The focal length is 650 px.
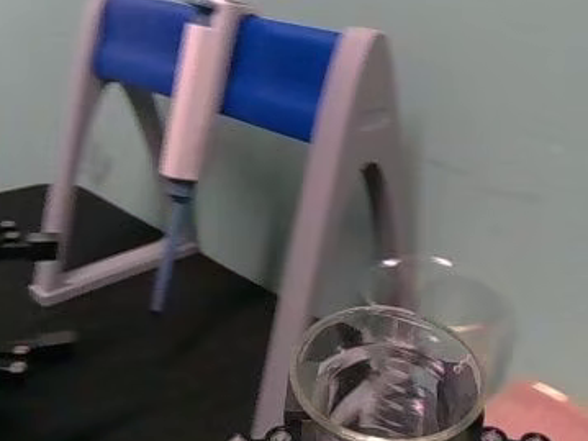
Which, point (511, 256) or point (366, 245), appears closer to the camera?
point (511, 256)

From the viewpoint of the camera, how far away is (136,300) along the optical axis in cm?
60.7

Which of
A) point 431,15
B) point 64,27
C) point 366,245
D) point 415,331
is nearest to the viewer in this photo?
point 415,331

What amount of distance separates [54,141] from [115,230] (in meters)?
0.224

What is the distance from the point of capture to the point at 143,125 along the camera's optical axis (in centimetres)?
61.5

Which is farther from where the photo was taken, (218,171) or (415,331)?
(218,171)

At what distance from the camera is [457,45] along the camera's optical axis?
419 millimetres

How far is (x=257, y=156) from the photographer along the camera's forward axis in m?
0.599

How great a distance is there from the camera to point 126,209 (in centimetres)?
79.7

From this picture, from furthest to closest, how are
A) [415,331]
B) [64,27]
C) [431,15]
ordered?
[64,27] > [431,15] > [415,331]

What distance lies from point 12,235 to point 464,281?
291 millimetres

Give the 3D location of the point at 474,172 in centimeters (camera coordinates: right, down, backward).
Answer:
(12.5, -3.3, -43.7)

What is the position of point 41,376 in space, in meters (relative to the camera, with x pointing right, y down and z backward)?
(-0.186, 0.115, -0.503)

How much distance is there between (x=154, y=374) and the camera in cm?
50.9

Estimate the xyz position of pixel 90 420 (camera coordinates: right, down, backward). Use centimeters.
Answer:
(-13.7, 13.6, -46.1)

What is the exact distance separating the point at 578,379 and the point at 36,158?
790mm

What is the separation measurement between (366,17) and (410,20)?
0.041 m

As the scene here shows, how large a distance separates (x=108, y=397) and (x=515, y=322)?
0.294 meters

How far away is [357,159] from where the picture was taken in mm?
385

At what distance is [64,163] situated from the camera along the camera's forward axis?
0.564 m

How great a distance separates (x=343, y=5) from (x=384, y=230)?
17.5 cm

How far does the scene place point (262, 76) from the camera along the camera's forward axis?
1.368ft

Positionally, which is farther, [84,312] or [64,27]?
[64,27]
